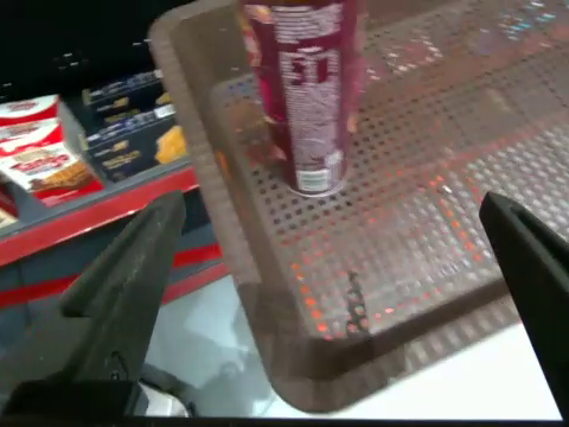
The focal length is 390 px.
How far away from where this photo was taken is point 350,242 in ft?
1.072

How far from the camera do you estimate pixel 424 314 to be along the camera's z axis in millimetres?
295

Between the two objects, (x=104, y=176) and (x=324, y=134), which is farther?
(x=104, y=176)

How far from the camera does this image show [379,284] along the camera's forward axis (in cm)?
31.0

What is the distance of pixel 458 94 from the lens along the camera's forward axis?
1.232ft

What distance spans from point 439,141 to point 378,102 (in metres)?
0.071

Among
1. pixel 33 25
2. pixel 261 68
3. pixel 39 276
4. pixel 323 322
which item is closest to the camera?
pixel 261 68

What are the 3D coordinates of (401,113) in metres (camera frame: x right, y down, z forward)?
(0.115, -0.098, 0.372)

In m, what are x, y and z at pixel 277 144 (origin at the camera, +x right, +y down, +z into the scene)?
(-0.004, -0.052, 0.292)

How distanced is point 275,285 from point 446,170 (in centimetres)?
18.6

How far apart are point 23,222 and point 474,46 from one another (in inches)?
27.54

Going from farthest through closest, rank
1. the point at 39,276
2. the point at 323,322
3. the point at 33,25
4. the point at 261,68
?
the point at 39,276
the point at 33,25
the point at 323,322
the point at 261,68

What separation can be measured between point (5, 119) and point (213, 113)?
379mm

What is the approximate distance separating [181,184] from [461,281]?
20.87 inches

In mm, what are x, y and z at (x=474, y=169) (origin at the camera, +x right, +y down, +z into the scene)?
(174, -41, 342)

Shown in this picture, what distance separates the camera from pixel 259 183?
36.0 centimetres

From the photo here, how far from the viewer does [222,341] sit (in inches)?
39.54

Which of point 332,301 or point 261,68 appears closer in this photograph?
point 261,68

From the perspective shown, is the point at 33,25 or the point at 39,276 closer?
the point at 33,25

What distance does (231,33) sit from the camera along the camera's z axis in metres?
0.363

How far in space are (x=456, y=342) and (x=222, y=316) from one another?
2.845 ft

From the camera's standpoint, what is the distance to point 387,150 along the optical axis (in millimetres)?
357

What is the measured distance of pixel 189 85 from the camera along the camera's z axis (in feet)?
1.070
